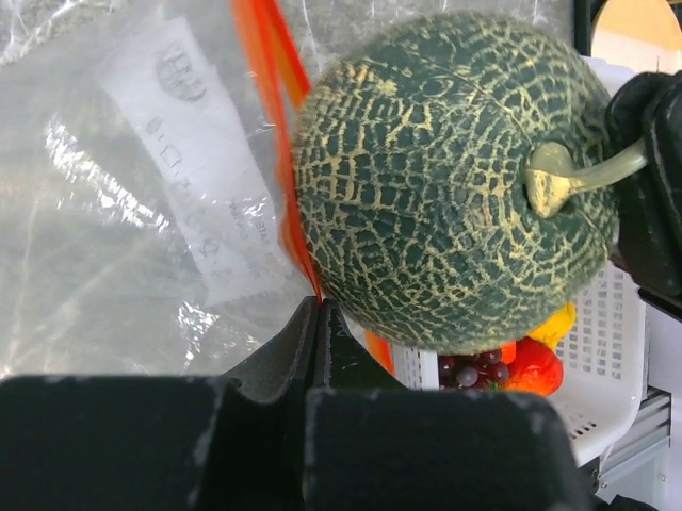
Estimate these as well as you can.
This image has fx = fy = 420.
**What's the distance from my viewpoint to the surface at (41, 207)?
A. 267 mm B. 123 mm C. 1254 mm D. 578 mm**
A

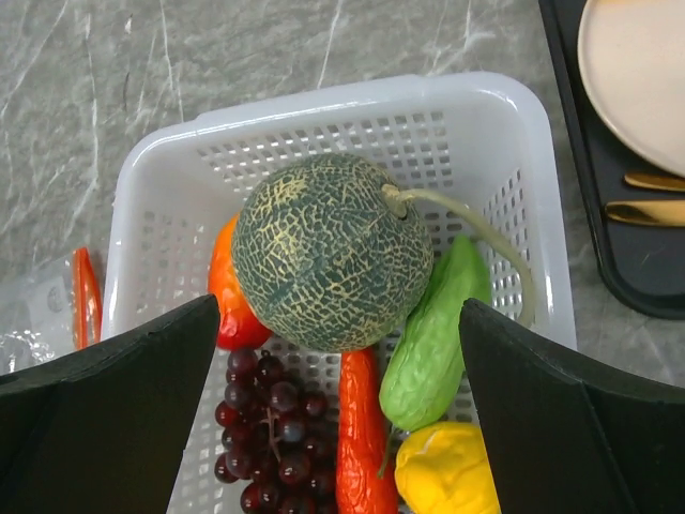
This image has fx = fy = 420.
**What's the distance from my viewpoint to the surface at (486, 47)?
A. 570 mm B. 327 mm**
B

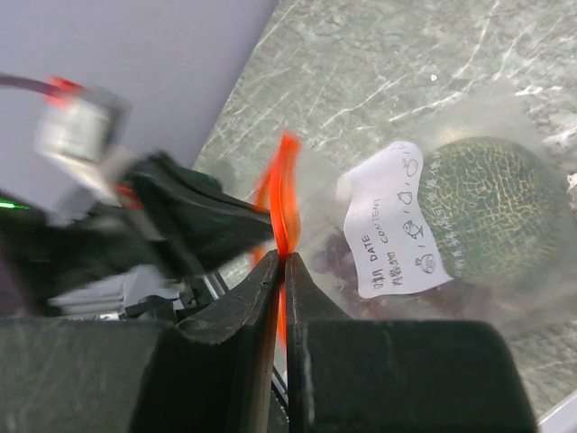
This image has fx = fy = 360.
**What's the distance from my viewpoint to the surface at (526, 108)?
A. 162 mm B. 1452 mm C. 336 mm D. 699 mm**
C

